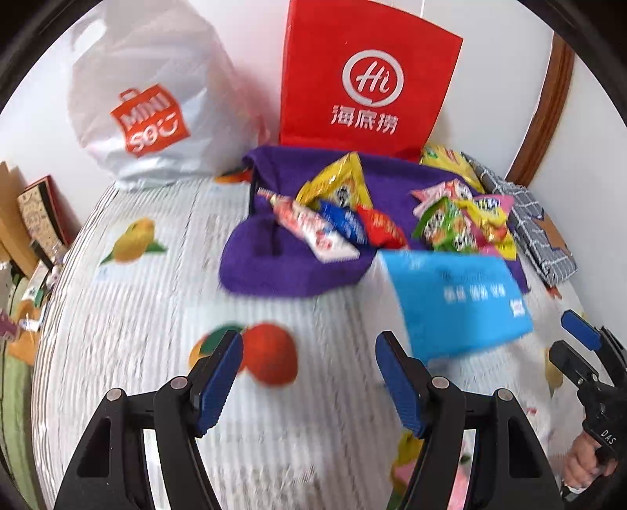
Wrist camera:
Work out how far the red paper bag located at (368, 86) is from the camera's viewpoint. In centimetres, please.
23.7 cm.
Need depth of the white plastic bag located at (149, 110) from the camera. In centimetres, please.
About 18.2 cm from the camera.
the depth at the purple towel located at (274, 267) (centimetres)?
It's roughly 17.4 cm from the lens.
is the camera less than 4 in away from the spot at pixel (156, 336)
no
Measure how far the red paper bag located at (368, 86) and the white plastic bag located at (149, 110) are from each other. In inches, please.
roughly 10.7 in
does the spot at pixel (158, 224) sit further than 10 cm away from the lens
yes
